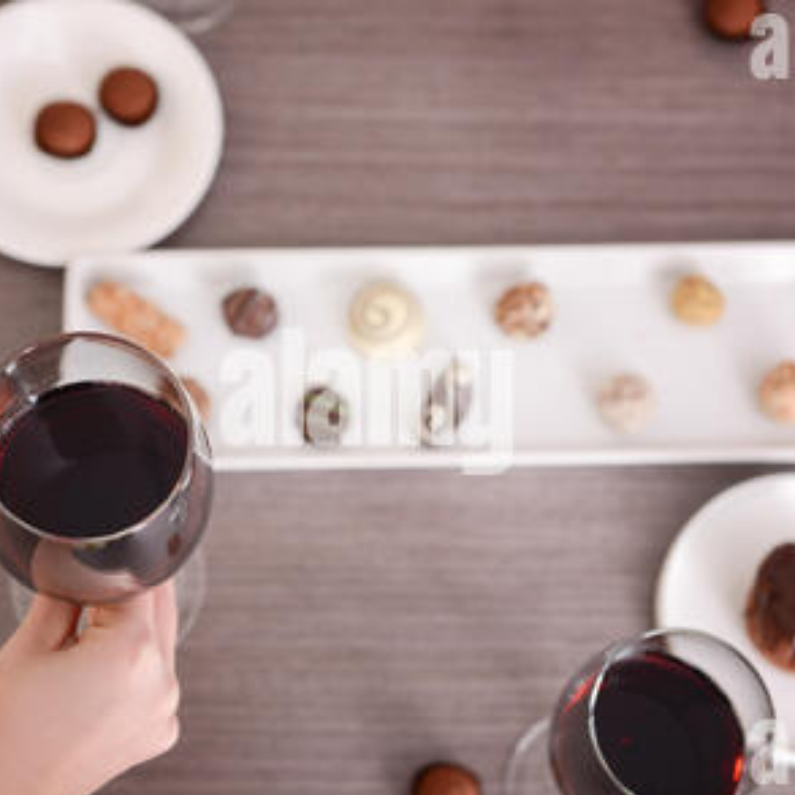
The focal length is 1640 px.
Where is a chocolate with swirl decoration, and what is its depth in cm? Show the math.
Position in the image: (386, 321)
Endpoints: (354, 297), (419, 343)
Apparent span = sqrt((419 - 354)**2 + (343 - 297)**2) = 80 px
Physical span ~ 3.5 cm
Depth = focal length * physical span / apparent span = 1640 * 3.5 / 80 = 71.8 cm
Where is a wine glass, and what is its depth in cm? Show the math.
Position in the image: (90, 473)
Endpoints: (39, 345), (180, 636)
Apparent span = sqrt((180 - 39)**2 + (636 - 345)**2) = 323 px
Physical span ~ 11.3 cm
Depth = focal length * physical span / apparent span = 1640 * 11.3 / 323 = 57.4 cm
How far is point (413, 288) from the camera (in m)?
0.733
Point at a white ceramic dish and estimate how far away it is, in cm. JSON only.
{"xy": [568, 348], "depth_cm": 72.9}
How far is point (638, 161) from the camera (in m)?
0.746
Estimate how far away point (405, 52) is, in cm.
76.0
